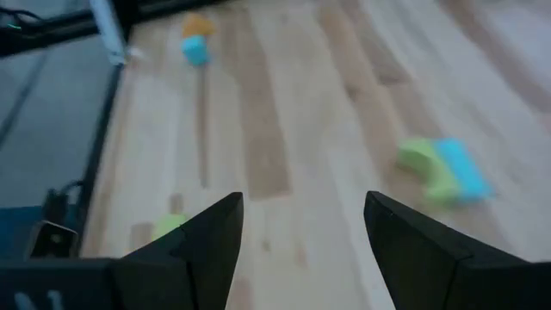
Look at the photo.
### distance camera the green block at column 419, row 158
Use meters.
0.264 m.

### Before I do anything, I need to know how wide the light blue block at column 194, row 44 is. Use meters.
0.034 m.

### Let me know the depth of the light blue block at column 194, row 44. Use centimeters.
40.5 cm.

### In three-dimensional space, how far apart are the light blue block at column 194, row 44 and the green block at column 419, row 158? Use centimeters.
33.4 cm.

